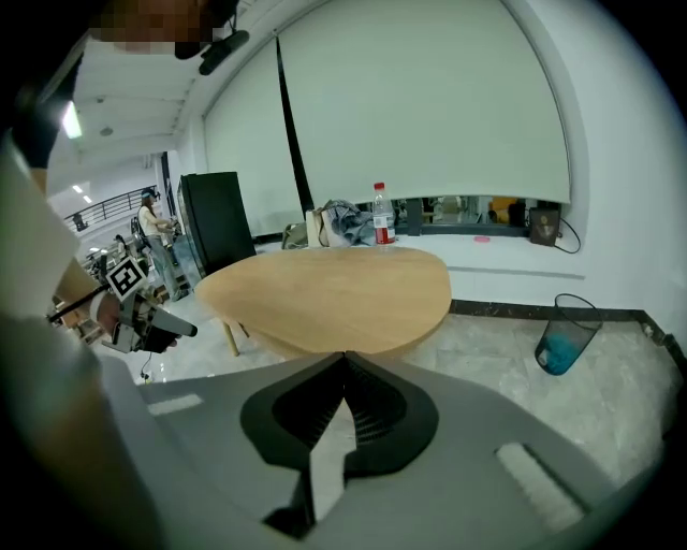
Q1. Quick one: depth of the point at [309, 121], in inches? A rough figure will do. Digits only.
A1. 38

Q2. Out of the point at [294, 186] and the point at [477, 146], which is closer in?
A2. point at [477, 146]

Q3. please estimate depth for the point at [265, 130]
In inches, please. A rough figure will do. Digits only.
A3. 43

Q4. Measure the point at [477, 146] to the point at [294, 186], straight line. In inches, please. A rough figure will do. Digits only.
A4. 50

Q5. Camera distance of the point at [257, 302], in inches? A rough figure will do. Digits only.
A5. 14

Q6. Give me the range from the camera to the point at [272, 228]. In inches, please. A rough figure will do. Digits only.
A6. 60

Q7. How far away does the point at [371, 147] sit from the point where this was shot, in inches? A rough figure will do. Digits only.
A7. 33

